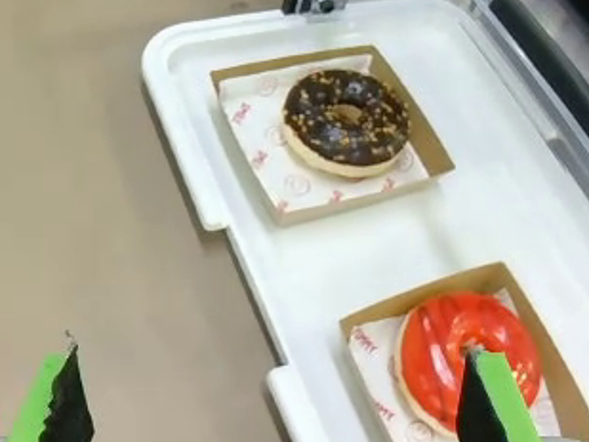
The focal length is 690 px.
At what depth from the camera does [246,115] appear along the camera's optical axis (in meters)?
0.51

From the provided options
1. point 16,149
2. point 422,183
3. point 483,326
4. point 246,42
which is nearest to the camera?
point 483,326

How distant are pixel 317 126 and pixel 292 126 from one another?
0.058 ft

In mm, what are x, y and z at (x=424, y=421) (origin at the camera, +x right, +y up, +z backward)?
(78, -121, -399)

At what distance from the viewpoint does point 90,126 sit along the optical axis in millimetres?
483

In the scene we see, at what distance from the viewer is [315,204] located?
0.48 meters

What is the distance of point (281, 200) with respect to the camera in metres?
0.47

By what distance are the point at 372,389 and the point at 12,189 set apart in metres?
0.27

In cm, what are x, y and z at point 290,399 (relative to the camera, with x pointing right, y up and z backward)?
(-0.2, -10.1, -38.4)

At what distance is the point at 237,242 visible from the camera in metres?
0.43

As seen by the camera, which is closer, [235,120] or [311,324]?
[311,324]

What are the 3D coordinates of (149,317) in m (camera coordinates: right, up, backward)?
(-0.089, -0.060, -0.418)

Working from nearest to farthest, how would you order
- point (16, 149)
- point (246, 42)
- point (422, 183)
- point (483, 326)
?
point (483, 326), point (16, 149), point (422, 183), point (246, 42)

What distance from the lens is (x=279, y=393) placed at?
0.39 meters

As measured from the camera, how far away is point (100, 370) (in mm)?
393

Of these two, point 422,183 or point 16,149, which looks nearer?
point 16,149

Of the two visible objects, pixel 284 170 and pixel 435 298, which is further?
pixel 284 170

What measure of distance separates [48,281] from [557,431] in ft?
1.11

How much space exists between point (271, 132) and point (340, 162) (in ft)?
0.20

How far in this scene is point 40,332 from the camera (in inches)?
15.63

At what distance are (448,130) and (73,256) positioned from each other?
308mm

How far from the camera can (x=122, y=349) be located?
1.322 feet

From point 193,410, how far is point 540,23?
0.29 metres
